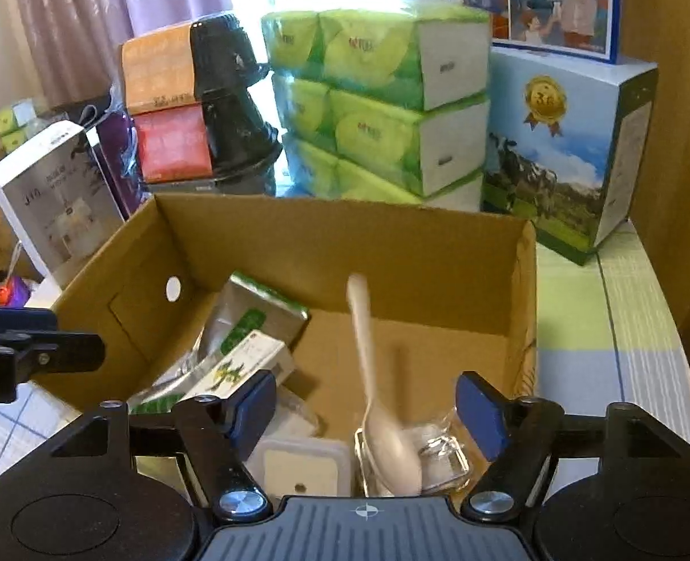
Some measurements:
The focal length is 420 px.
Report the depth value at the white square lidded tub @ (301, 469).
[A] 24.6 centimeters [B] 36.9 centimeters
[A]
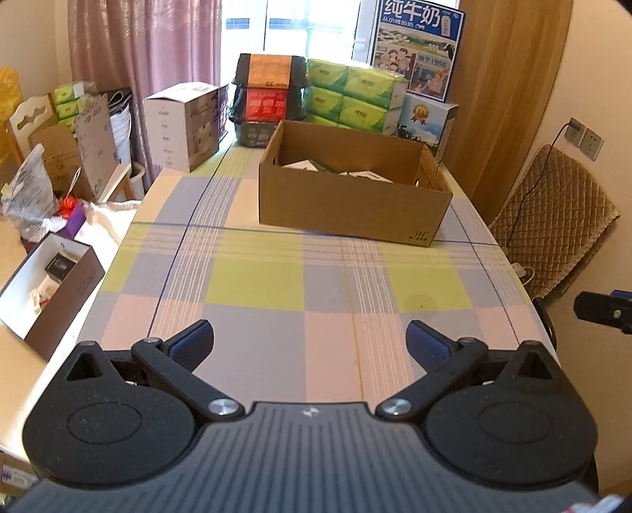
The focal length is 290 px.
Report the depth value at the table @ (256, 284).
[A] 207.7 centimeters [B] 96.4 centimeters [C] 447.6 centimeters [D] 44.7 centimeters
[D]
